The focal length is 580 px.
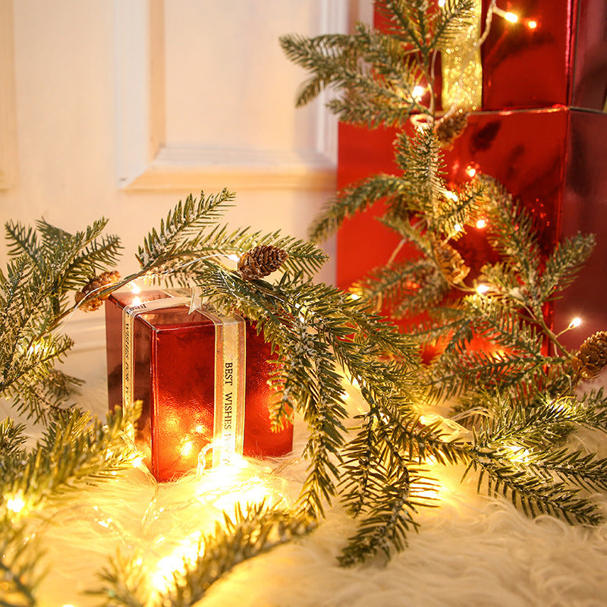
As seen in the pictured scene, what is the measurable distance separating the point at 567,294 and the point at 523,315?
6cm

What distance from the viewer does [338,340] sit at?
1.86ft

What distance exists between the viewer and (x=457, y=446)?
557mm

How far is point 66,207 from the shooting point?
2.96 feet

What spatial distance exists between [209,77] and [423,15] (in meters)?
0.40

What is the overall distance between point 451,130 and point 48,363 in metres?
0.60

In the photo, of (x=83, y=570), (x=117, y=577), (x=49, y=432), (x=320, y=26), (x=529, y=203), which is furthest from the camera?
(x=320, y=26)

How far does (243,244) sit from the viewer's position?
0.65 metres

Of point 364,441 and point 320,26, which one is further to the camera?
point 320,26

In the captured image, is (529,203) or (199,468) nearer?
(199,468)

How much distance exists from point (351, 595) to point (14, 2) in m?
0.85

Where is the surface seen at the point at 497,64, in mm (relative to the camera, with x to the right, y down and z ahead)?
(270, -333, 815)

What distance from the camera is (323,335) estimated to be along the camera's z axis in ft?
1.85

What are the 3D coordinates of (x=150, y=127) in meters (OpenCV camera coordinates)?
(-0.25, -0.29, 0.95)

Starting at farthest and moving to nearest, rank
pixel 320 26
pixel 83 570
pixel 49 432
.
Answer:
pixel 320 26 → pixel 49 432 → pixel 83 570

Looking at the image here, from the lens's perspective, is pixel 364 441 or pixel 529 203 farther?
pixel 529 203

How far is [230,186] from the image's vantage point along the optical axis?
106cm

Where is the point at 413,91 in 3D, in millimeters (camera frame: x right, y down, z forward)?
(161, -310, 854)

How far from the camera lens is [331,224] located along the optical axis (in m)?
0.95

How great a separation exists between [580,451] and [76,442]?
448 millimetres

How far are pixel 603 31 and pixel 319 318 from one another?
0.56 m

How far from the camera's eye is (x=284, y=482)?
0.58 meters

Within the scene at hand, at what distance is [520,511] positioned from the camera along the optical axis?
550 mm
